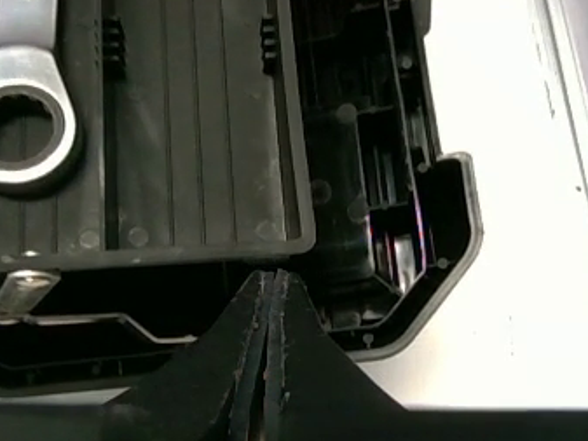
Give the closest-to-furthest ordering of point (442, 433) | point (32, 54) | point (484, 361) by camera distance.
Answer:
point (442, 433) < point (32, 54) < point (484, 361)

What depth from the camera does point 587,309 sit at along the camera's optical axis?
0.415 m

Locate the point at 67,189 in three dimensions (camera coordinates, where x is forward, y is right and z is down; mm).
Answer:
(208, -69, -10)

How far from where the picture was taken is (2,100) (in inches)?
8.10

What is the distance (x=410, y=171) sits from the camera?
250mm

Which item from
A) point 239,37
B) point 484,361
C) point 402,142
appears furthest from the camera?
point 484,361

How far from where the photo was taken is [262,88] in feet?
0.734

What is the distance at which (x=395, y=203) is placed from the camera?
25.3 cm

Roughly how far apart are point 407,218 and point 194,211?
8.4 cm

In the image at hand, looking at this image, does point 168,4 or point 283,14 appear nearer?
point 283,14

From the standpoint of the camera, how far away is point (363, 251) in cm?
24.4

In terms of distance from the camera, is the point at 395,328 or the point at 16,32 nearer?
the point at 16,32

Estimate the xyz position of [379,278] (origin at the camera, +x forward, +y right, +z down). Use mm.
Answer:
(254, 32, 21)

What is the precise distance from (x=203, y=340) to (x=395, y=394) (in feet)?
1.018

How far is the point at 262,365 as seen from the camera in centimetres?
9.7

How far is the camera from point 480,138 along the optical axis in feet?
1.435

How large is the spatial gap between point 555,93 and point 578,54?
3.8 cm

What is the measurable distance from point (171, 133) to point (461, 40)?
294 millimetres

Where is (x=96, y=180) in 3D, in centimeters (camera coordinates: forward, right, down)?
(20.8, -6.0, -1.2)

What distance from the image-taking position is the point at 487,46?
1.490 ft

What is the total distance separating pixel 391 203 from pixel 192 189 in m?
0.079

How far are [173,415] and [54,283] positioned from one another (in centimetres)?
12.5

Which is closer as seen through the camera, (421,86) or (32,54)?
(32,54)
